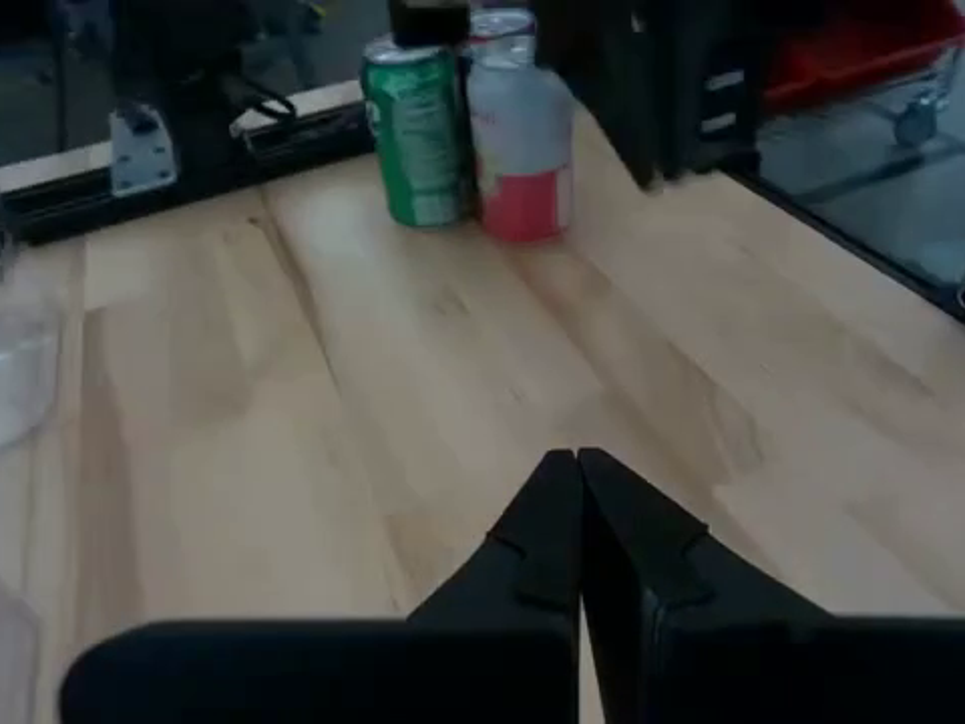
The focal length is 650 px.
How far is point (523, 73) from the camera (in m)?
0.381
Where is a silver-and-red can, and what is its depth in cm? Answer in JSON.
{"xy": [517, 93], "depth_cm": 38.3}
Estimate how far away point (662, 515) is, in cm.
7.8
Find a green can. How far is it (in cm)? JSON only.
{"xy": [411, 73], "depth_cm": 40.4}
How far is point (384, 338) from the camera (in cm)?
40.0
